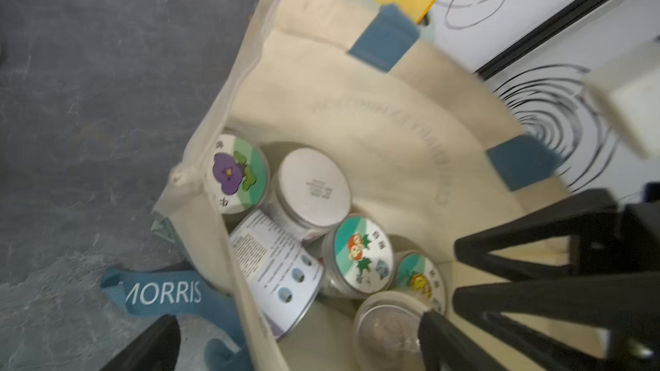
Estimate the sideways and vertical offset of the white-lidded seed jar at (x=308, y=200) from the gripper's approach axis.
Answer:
0.011 metres right, then 0.043 metres down
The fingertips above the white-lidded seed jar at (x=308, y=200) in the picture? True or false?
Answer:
false
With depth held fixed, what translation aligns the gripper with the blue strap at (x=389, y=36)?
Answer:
0.064 metres right, then 0.089 metres up
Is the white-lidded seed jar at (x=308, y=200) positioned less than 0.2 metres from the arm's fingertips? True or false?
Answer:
true
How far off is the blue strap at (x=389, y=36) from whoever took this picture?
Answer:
roughly 0.178 metres
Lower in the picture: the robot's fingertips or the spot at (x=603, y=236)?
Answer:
the robot's fingertips
